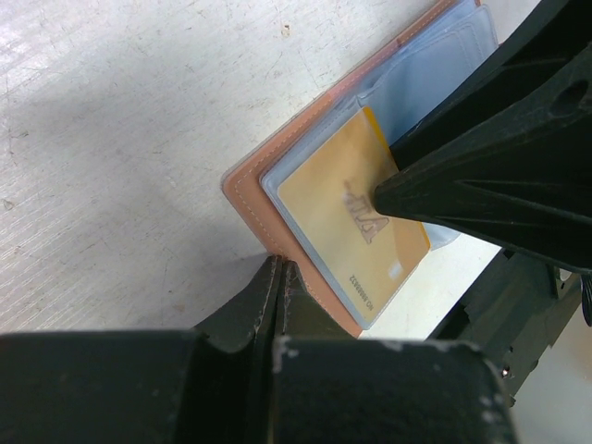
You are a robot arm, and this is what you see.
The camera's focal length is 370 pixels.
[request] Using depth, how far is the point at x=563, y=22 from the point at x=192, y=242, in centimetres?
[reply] 13.6
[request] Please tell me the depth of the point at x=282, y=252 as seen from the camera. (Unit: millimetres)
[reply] 150
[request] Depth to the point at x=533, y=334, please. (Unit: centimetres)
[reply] 31.0
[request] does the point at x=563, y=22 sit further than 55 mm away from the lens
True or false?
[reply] true
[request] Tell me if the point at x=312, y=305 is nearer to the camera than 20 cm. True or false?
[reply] true
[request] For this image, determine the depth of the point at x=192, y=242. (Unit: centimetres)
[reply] 13.1
